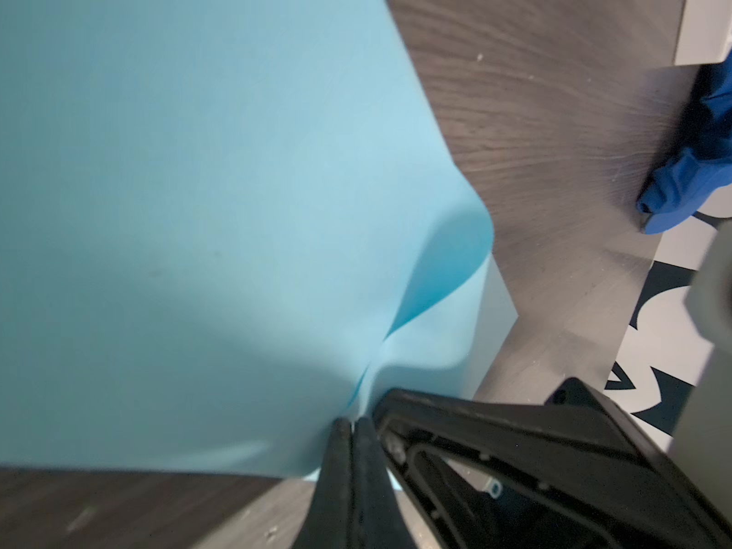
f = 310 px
Input: What is the depth value of pixel x=526, y=224 in m? Use a full sentence.
Output: From where the picture was taken, pixel x=526, y=224 is about 0.145 m away.
Input: Measured from the camera, is pixel x=100, y=455 farther than pixel x=13, y=79?
Output: yes
Input: whether pixel x=472, y=139 is farther from the viewer than pixel x=10, y=302
Output: yes
Input: What is the distance between the camera and pixel x=598, y=266 in m? Use a full sentence.
Output: The z-distance from the camera to pixel x=598, y=266 is 0.261 m.
Input: Based on this photo, what's the distance between pixel x=598, y=266 and pixel x=13, y=79 in m? Use a full sentence.
Output: The vector from pixel x=598, y=266 to pixel x=13, y=79 has a length of 0.325 m.
Input: Depth of pixel x=517, y=131 from the viewer in m? Use a full sentence.
Output: Looking through the camera, pixel x=517, y=131 is about 0.114 m away.
